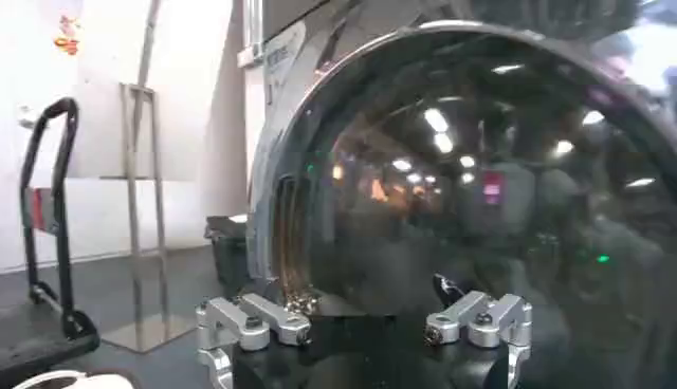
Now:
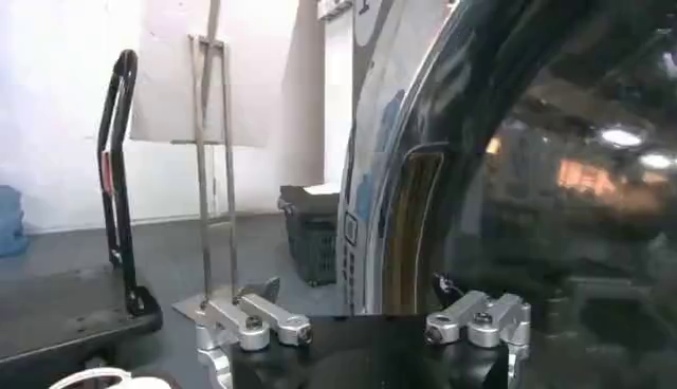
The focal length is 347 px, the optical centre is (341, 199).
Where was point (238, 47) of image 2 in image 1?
[166, 93]
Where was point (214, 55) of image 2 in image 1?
[144, 100]
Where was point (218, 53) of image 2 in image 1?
[148, 98]
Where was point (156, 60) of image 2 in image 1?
[88, 104]
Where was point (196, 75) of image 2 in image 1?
[127, 118]
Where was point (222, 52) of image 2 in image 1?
[152, 98]
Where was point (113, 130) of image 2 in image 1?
[55, 167]
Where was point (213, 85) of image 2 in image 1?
[143, 126]
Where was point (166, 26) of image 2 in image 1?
[99, 75]
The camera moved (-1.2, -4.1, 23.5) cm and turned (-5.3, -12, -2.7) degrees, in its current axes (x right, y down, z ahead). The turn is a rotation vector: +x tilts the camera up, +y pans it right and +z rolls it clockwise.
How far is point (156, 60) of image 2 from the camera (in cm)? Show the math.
Same point in image 1: (88, 104)
Lens distortion: small
Corrected for the turn = (88, 104) rotated by (5.3, 12, 2.7) degrees = (185, 72)
Parallax in x = 185 - 156 = 29 px
Pixels from centre = 185 - 341 = -156 px
Depth = (focal length * move right - pixels from centre * move ahead) / parallax = (347 * (-1.2) - (-156) * 23.5) / 29 = (-416.4 - (-3666)) / 29 = 3249.6 / 29 = 112.1 cm
